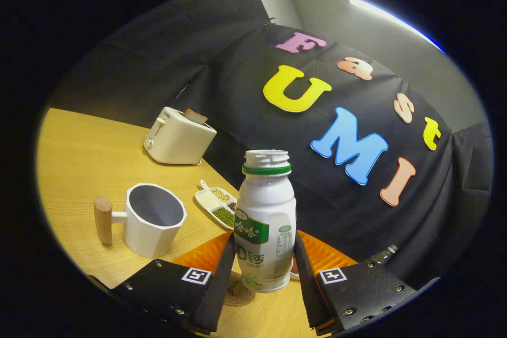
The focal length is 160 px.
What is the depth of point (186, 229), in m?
0.27
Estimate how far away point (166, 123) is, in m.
0.41
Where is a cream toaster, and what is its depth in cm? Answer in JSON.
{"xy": [180, 137], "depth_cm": 45.2}
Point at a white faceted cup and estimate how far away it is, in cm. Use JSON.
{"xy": [156, 219], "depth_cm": 17.6}
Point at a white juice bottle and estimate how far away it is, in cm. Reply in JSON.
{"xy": [265, 219], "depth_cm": 10.2}
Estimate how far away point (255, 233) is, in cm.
10.3
